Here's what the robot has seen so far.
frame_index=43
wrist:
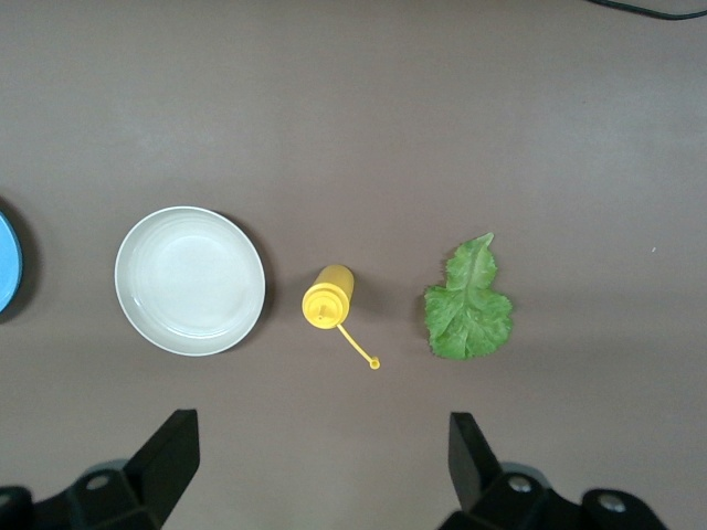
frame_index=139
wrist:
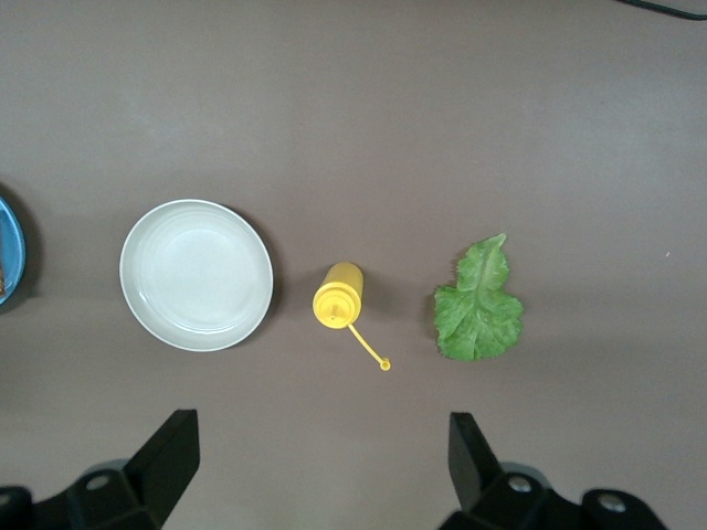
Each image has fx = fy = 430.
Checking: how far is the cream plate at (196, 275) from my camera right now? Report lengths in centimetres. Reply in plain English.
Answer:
The camera depth at the cream plate at (196, 275) is 56.2 cm.
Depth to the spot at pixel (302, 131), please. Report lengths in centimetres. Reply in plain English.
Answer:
The distance between the lens and the spot at pixel (302, 131) is 52.8 cm.
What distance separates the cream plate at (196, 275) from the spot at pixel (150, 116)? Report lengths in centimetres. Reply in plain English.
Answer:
The segment joining the cream plate at (196, 275) and the spot at pixel (150, 116) has a length of 20.8 cm.
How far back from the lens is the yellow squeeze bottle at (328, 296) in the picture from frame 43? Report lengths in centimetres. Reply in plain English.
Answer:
Seen from the camera, the yellow squeeze bottle at (328, 296) in the picture from frame 43 lies at a depth of 42.0 cm.
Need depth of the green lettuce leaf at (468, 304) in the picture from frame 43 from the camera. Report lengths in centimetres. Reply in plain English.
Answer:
Looking through the camera, the green lettuce leaf at (468, 304) in the picture from frame 43 is about 54.6 cm away.
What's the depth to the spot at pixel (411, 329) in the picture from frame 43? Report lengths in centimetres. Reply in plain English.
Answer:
The camera depth at the spot at pixel (411, 329) in the picture from frame 43 is 57.5 cm.
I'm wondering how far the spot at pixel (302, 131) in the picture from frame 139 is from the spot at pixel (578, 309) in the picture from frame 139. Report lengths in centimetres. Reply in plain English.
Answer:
The actual distance between the spot at pixel (578, 309) in the picture from frame 139 and the spot at pixel (302, 131) in the picture from frame 139 is close to 42.1 cm.
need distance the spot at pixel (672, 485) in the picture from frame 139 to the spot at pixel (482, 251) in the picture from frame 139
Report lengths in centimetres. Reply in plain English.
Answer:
From the spot at pixel (672, 485) in the picture from frame 139 to the spot at pixel (482, 251) in the picture from frame 139 it is 43.6 cm.
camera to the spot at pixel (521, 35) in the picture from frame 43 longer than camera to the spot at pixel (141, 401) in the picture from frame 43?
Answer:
no
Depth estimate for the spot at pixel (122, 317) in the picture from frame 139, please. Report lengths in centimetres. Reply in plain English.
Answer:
The spot at pixel (122, 317) in the picture from frame 139 is at a depth of 58.2 cm.
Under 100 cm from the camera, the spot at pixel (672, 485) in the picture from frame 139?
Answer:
yes
